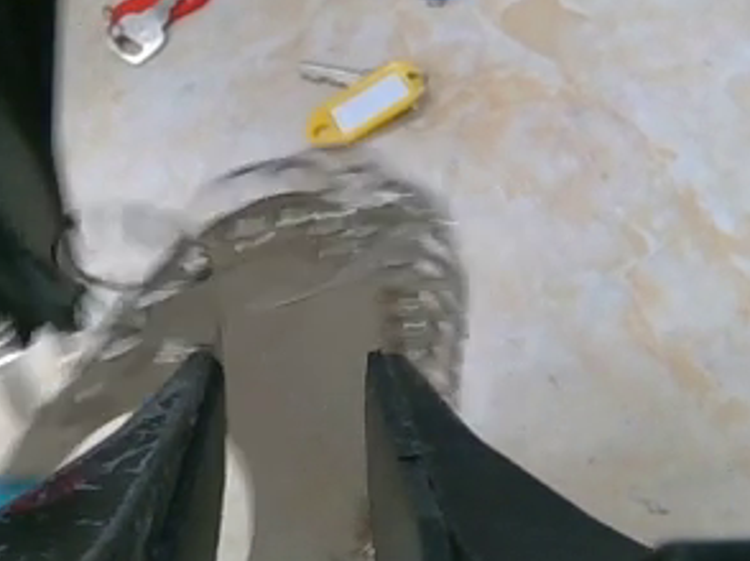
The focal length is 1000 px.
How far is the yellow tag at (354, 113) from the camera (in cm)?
37.5
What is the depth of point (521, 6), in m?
0.39
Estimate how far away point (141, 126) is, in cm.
40.6
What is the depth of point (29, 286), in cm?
13.5
